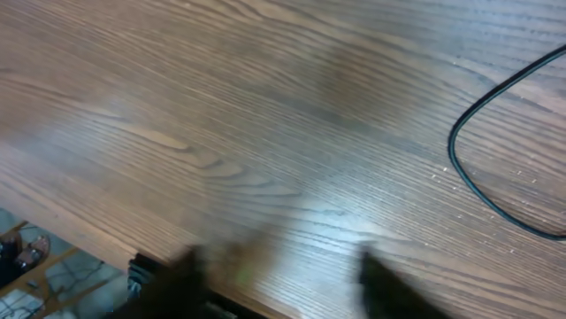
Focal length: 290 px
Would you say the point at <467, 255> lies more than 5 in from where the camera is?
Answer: yes
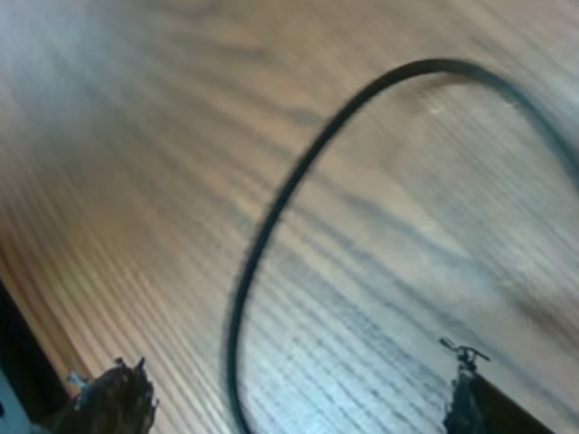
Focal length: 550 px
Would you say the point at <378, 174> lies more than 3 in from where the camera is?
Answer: yes
